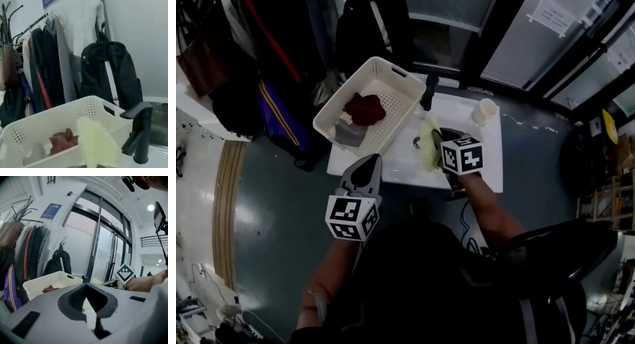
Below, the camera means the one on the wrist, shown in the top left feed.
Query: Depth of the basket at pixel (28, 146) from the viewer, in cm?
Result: The basket at pixel (28, 146) appears at a camera distance of 37.6cm.
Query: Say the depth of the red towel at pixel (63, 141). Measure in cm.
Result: The distance from the camera to the red towel at pixel (63, 141) is 34.9cm.
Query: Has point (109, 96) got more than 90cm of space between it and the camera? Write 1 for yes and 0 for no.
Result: 0
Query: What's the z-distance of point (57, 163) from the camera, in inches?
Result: From where the picture was taken, point (57, 163) is about 7.3in away.
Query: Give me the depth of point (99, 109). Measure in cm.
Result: Looking through the camera, point (99, 109) is about 41.9cm away.
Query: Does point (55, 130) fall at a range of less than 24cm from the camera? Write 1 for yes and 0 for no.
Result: 0
